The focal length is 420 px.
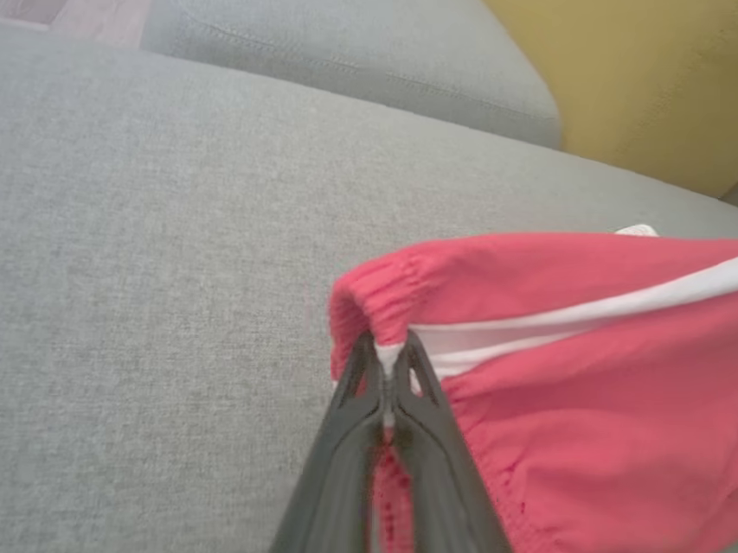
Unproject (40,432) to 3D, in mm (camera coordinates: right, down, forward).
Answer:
(-105, 50, 132)

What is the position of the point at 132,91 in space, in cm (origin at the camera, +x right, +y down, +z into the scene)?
(-14.4, -11.3, 26.6)

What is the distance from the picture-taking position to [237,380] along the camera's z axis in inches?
6.36

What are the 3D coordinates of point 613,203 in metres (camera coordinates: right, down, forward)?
(0.217, -0.065, 0.367)

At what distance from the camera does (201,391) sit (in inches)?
6.11

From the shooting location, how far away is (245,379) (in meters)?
0.163

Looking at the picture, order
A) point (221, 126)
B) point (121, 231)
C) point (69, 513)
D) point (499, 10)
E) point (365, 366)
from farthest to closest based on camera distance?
point (499, 10)
point (221, 126)
point (121, 231)
point (69, 513)
point (365, 366)

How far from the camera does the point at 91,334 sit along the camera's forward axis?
15.7 cm

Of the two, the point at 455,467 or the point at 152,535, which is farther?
the point at 152,535

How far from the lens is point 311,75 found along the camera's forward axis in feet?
1.595

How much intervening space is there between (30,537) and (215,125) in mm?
223

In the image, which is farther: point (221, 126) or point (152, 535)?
point (221, 126)

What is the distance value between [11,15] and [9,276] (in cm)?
114.4

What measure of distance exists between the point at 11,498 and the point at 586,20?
0.848 m

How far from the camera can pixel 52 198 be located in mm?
192

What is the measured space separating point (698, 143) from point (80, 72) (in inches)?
29.28

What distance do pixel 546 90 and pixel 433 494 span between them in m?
0.727

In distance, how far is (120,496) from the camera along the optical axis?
0.128 metres

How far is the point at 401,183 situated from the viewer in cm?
27.9

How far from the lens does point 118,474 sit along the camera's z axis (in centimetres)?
13.2

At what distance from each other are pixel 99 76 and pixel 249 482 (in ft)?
0.860

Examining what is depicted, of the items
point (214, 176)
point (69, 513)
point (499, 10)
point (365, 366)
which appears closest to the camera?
point (365, 366)
